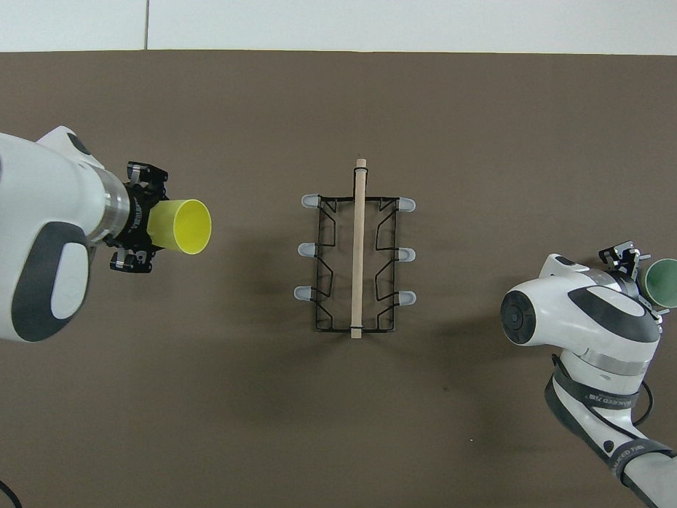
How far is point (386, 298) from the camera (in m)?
0.842
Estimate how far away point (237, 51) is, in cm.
89.5
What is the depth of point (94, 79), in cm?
89.1
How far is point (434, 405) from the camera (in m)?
0.836
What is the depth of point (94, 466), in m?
0.815
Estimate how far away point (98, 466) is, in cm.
81.4
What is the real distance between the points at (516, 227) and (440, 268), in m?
0.152
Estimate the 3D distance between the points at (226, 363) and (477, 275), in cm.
45.1
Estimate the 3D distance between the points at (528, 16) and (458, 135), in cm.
26.3
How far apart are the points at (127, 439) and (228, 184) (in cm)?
45.7
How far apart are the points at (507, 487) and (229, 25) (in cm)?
93.7
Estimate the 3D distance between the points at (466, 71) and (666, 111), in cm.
36.1
